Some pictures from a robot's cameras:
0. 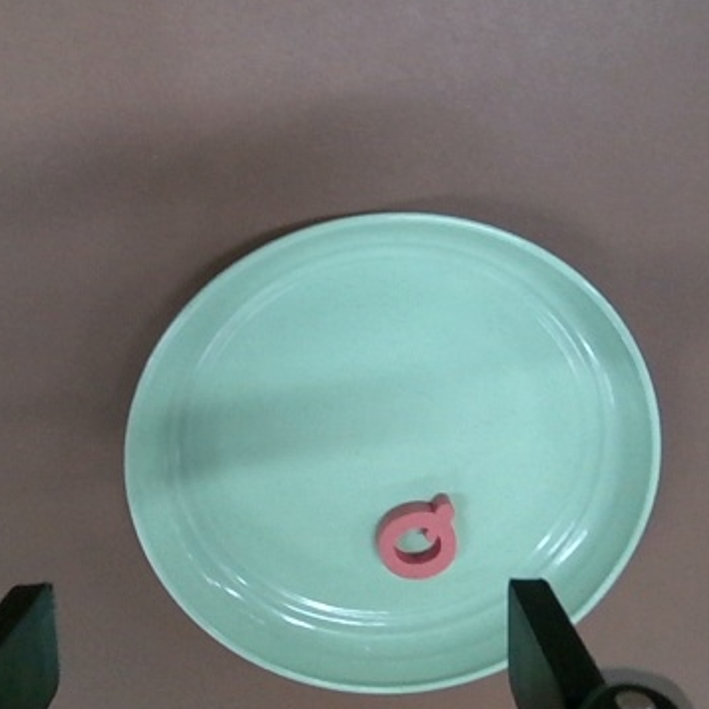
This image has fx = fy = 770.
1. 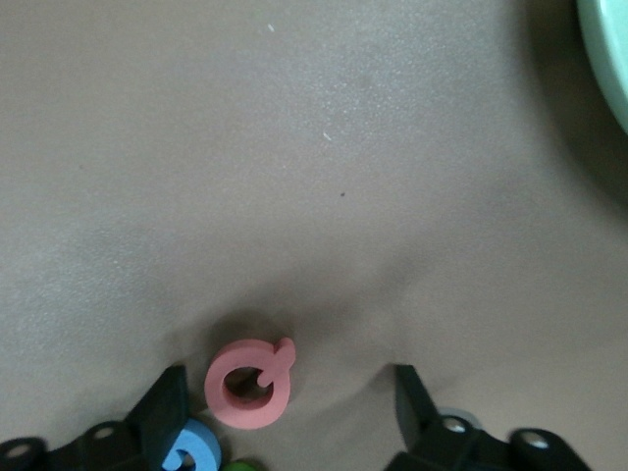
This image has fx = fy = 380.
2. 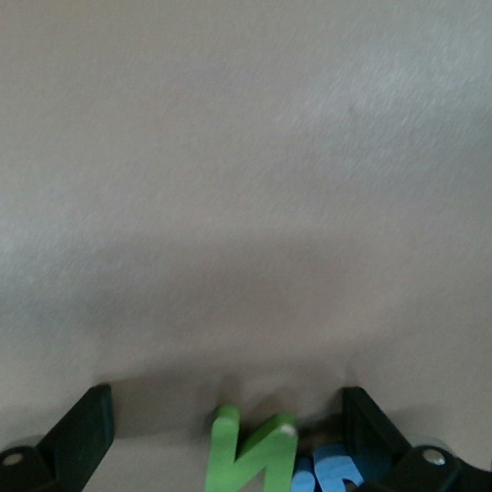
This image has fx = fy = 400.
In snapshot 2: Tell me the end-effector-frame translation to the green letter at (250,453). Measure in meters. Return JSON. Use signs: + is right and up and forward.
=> {"right_m": 0.009, "up_m": -0.009, "forward_m": -0.027}
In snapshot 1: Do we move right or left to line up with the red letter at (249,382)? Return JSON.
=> {"result": "left"}
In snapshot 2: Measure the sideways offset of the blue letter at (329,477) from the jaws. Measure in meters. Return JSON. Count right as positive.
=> {"right_m": 0.037}
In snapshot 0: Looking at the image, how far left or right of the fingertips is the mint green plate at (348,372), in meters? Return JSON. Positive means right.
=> {"right_m": 0.018}
